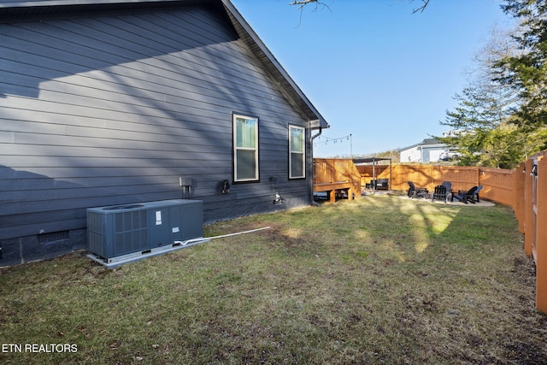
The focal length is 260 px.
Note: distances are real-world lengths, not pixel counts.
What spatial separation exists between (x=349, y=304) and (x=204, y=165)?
14.7 feet

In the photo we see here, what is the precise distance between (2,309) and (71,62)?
3553 mm

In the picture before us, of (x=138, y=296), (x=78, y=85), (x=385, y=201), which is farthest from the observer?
(x=385, y=201)

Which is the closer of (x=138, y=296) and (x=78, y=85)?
(x=138, y=296)

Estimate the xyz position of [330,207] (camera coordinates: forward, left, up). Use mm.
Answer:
(9070, -1983, -865)

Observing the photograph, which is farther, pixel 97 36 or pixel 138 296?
pixel 97 36

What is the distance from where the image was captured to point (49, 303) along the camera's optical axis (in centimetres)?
250

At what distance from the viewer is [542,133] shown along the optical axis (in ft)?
28.6

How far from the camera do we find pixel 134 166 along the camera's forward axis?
15.7 feet

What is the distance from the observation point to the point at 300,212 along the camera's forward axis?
7.93 m

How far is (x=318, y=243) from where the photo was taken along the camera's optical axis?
4.69 m

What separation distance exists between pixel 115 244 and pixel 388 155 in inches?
1445

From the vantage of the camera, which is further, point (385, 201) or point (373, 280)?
point (385, 201)

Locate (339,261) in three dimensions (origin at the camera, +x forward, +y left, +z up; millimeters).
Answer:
(3738, -953, -1131)

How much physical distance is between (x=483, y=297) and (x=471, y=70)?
18.5m

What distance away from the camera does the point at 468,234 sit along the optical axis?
523 cm

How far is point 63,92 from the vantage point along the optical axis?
398cm

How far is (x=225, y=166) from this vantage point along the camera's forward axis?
643cm

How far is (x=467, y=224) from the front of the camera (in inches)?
246

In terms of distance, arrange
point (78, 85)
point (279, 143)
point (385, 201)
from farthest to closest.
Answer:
1. point (385, 201)
2. point (279, 143)
3. point (78, 85)

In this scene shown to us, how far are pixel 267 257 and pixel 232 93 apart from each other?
14.7 ft

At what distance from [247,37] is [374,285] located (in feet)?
21.5

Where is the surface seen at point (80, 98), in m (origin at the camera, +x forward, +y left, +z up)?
(4.15, 3.08, 1.34)
